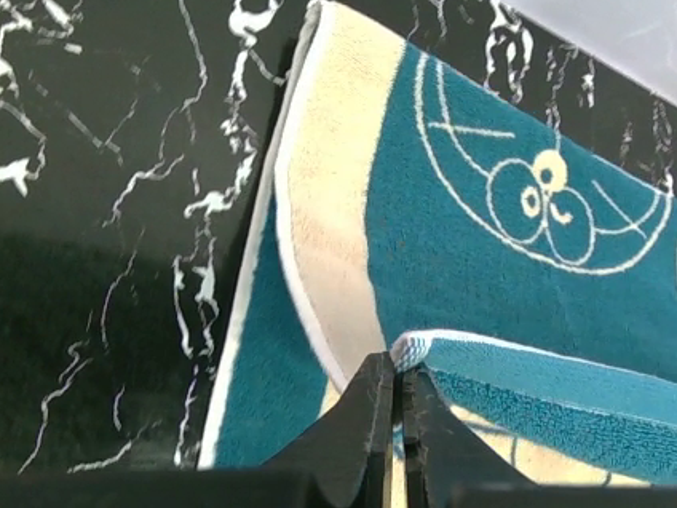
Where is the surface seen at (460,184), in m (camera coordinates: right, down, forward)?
(0.072, -0.041, 0.365)

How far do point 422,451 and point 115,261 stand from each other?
217 millimetres

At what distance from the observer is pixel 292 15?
34.7cm

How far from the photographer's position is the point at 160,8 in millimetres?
312

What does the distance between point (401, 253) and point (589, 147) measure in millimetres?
201

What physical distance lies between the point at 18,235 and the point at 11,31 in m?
0.087

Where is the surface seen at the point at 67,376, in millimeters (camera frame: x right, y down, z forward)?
(-107, 49, 256)

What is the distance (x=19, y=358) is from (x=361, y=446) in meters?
0.204

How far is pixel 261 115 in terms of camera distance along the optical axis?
32.3cm

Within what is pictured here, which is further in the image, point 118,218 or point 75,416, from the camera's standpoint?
point 118,218

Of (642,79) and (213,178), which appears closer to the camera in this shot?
(213,178)

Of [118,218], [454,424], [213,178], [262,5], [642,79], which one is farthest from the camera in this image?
[642,79]

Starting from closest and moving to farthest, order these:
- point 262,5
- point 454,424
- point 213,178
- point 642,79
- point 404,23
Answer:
point 454,424
point 213,178
point 262,5
point 404,23
point 642,79

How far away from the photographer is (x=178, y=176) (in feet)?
0.972

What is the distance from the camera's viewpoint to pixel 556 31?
0.451 metres

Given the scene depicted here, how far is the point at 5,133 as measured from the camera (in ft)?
0.878

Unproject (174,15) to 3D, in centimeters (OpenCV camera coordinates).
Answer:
(-7.7, -11.3, 31.5)

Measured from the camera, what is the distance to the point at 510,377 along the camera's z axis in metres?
0.164

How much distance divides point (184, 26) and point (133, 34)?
0.025 meters

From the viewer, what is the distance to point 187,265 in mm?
288

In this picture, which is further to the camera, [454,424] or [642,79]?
[642,79]

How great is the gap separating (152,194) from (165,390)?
0.087 metres

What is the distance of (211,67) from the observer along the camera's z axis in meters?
0.317
